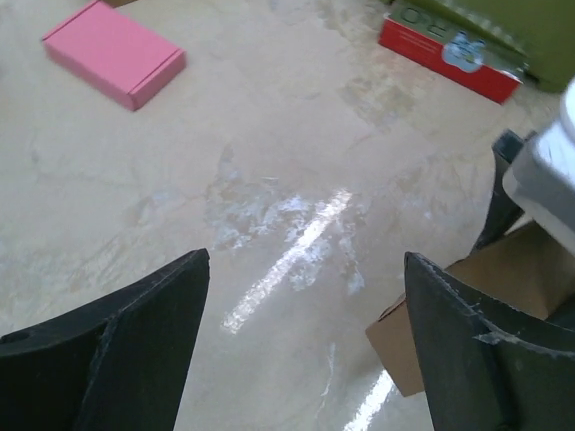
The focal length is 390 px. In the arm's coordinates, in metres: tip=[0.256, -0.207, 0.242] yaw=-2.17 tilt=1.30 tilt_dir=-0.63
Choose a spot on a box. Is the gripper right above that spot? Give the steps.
Box: at (127, 61)
Spot straight below the gripper: (288, 332)
Offset right in the image: about -0.186 m
Offset up in the image: about 0.274 m
Image right, in the arm's axes = (cos(yaw), sin(yaw)) = (cos(-2.17), sin(-2.17)) = (-0.564, -0.826)
Image up, in the arm's axes = (-sin(yaw), cos(yaw)) = (0.826, -0.564)
Move = offset right * image right + offset up * image up = -0.186 * (-0.564, -0.826) + 0.274 * (0.826, -0.564) = (0.331, -0.001) m
Goal = tip + move = (0.256, -0.207) + (0.331, -0.001) = (0.587, -0.208) m
Distance to move = sqrt(0.331^2 + (-0.001)^2) = 0.331 m
Lined up (within 0.02 m)? 0.331 >= 0.02, so no
